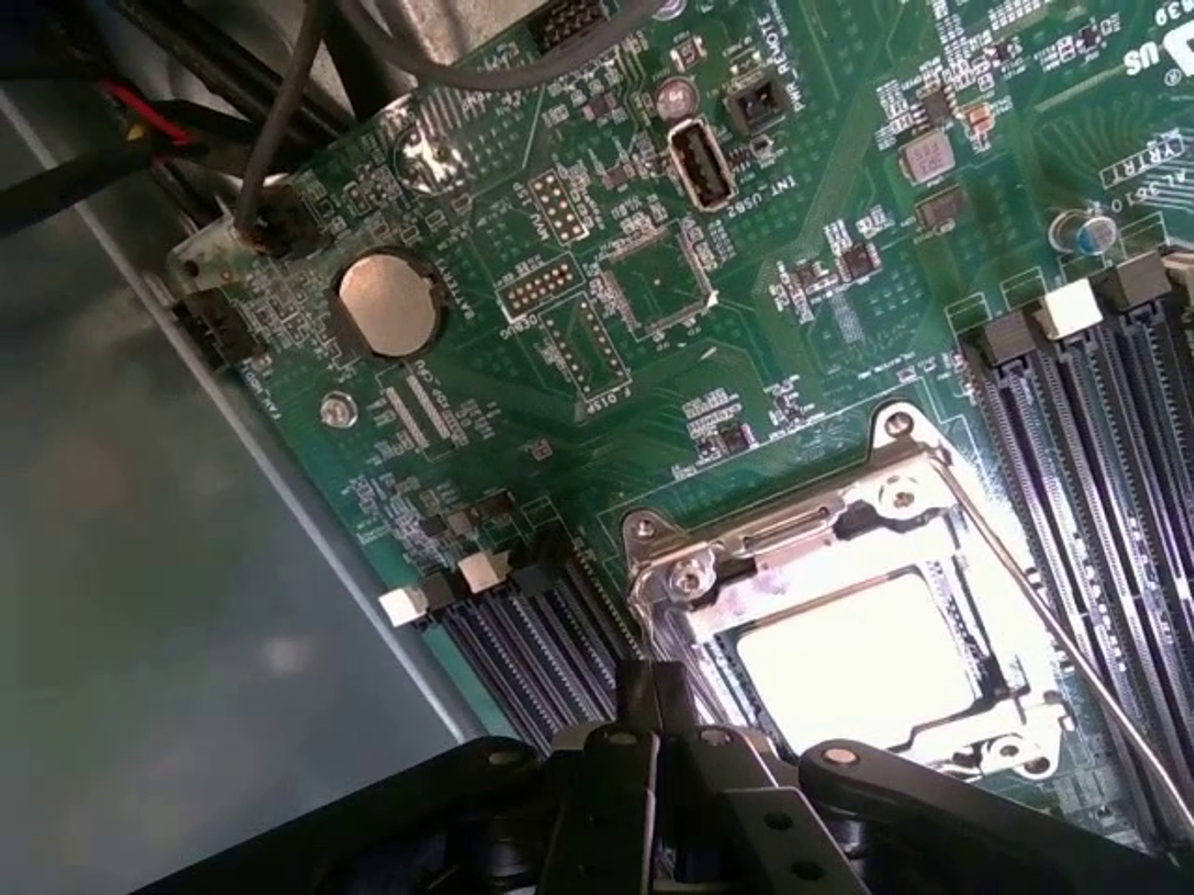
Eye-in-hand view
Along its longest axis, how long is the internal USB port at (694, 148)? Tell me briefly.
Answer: Probably 0.6 inches.
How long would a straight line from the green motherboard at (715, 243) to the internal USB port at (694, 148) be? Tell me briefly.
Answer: Roughly 0.9 inches in a straight line.
